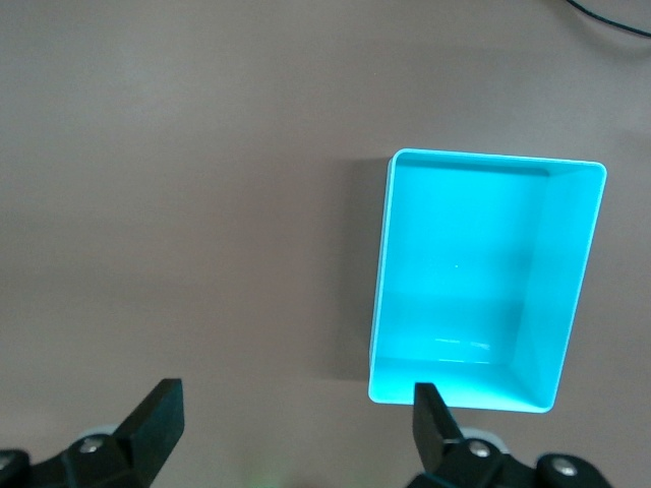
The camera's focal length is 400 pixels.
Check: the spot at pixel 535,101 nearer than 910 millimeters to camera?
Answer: Yes.
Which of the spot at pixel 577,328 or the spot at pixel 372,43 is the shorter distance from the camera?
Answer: The spot at pixel 372,43.
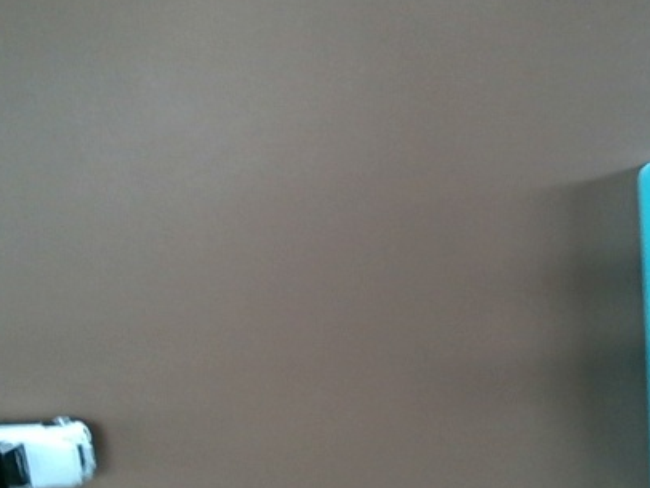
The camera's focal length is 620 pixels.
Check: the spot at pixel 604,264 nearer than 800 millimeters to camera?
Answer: Yes.
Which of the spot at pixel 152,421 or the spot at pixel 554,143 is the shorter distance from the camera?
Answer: The spot at pixel 554,143.
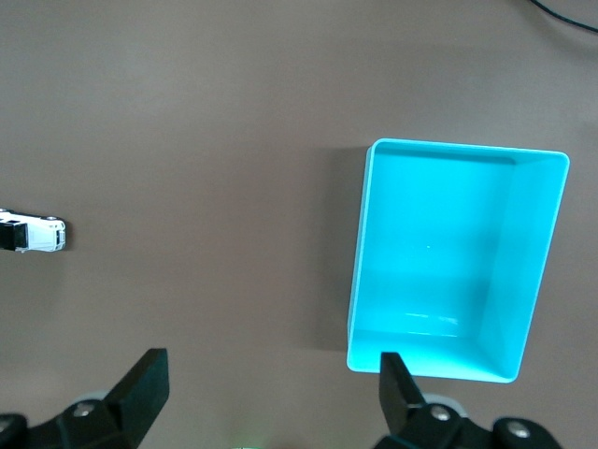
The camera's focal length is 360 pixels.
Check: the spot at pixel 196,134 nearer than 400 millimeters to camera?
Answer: No.
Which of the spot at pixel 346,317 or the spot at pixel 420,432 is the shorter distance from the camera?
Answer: The spot at pixel 420,432.
